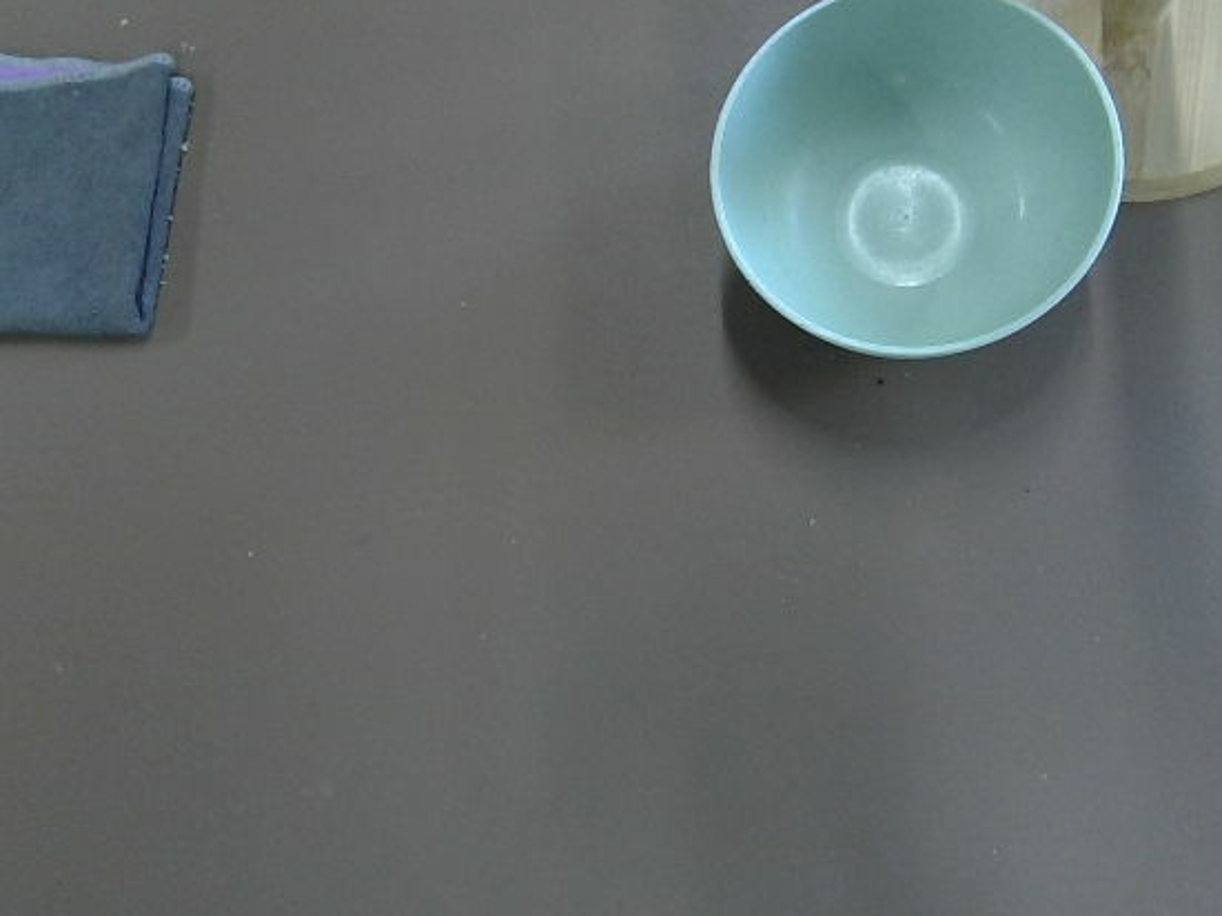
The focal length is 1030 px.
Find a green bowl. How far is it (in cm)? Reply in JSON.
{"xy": [919, 156], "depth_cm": 38.9}
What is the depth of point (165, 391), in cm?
42.8
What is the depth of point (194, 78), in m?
0.458
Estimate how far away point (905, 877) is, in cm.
34.8
